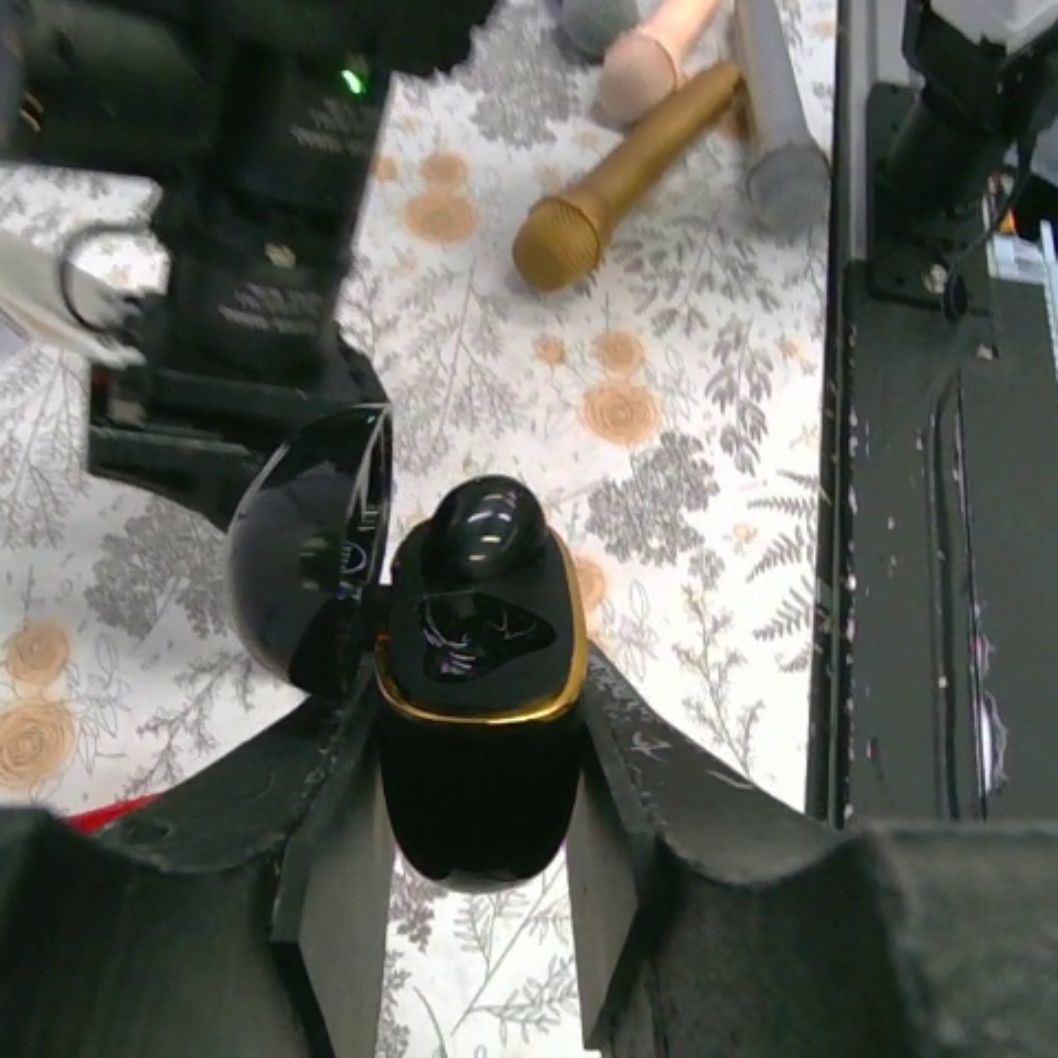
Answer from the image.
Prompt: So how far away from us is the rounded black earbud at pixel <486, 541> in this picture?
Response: approximately 4.6 inches

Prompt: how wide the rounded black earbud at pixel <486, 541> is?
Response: approximately 0.6 inches

